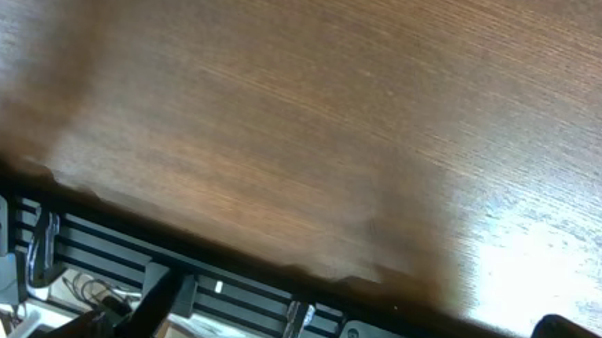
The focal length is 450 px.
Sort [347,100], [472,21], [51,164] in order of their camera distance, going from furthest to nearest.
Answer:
1. [51,164]
2. [347,100]
3. [472,21]

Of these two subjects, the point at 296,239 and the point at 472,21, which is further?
the point at 296,239

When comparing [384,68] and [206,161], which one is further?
[206,161]

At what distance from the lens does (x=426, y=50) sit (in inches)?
11.61

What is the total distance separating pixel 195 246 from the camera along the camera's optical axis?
39.5 centimetres

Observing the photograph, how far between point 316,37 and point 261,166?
10.8cm

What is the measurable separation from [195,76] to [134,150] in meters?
0.087

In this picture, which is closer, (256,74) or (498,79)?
(498,79)

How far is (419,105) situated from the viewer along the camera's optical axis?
0.310 m

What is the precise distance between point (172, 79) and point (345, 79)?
5.10 inches

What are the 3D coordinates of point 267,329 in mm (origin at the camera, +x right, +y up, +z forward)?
(-29, -142, 395)

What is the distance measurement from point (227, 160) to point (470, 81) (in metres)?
0.190

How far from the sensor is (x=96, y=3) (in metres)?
0.325

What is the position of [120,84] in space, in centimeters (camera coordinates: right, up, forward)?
(-13.8, 6.5, 34.7)

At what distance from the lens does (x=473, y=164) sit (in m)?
0.320

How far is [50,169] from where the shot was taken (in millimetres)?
393

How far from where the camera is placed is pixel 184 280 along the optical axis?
0.386 metres

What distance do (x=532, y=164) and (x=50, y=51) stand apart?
1.210ft

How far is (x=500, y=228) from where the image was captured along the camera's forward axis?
33.6 centimetres

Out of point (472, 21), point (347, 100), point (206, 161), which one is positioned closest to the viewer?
point (472, 21)

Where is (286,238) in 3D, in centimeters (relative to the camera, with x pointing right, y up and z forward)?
(-1.2, -5.8, 37.6)

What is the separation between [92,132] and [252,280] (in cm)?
17.9

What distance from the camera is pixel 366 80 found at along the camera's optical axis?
0.311 metres
